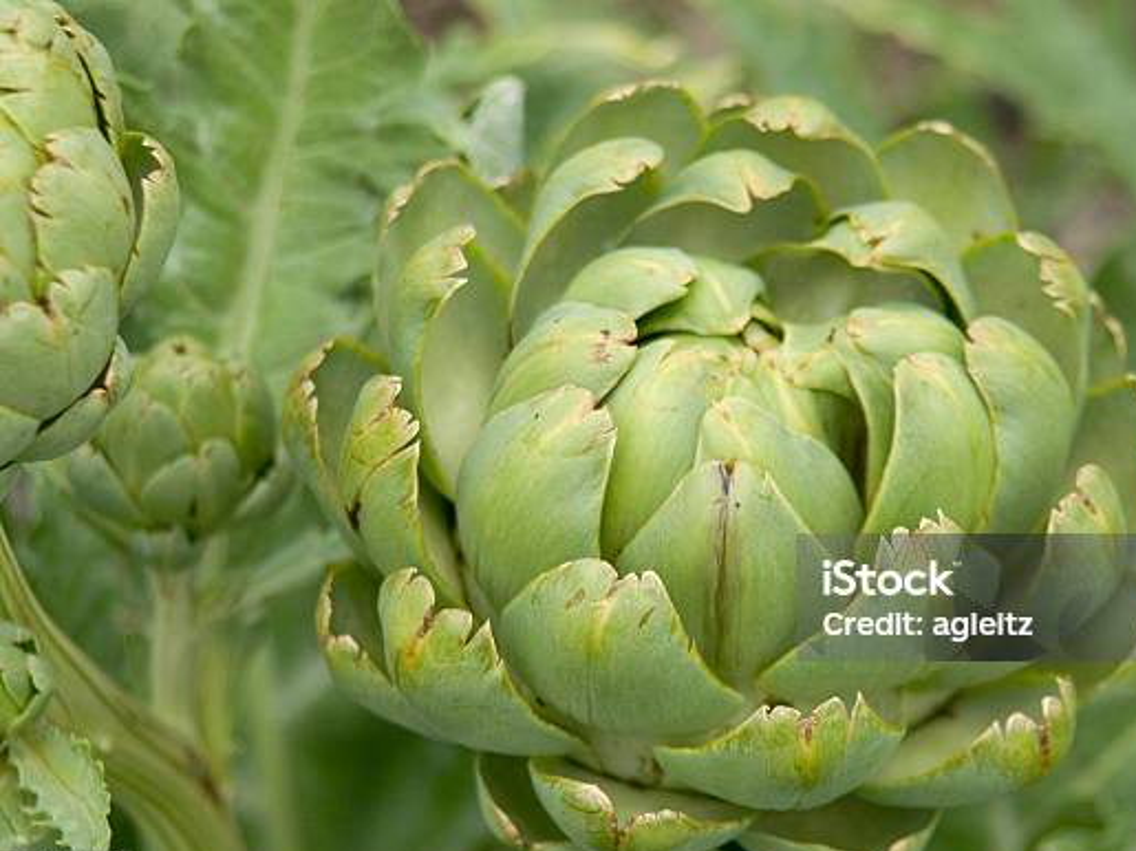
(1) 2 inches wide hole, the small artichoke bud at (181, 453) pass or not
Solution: yes
